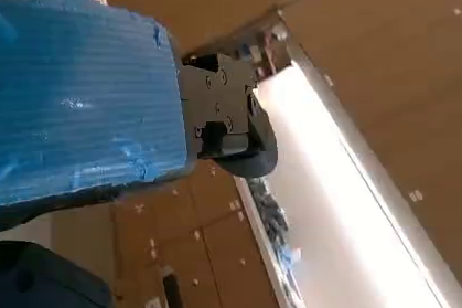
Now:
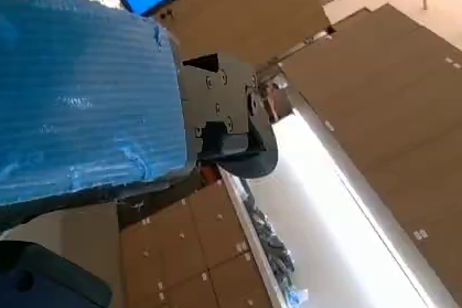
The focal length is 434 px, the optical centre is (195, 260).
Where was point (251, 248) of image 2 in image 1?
[245, 207]
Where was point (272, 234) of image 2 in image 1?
[266, 193]
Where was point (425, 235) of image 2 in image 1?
[420, 197]
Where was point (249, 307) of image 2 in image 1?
[241, 266]
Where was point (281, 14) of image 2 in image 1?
out of view
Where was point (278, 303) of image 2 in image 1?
[270, 262]
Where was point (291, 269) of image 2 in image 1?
[284, 229]
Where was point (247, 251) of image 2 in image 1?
[240, 209]
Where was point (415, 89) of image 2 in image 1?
[419, 43]
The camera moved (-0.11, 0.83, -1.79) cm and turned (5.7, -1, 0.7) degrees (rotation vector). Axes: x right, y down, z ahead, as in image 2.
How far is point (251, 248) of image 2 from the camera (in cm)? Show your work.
Same point in image 1: (245, 207)
Lens distortion: small
Corrected for the turn = (245, 207) rotated by (-5.7, 1, -0.7) degrees = (252, 250)
Disparity in y = 250 - 248 = 2 px, too small to triangulate
Depth by eye ≈ 234.7 cm
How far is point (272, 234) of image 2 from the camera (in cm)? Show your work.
Same point in image 1: (266, 193)
Lens distortion: small
Corrected for the turn = (266, 193) rotated by (-5.7, 1, -0.7) degrees = (272, 236)
Disparity in y = 236 - 234 = 2 px, too small to triangulate
Depth by eye ≈ 269.6 cm
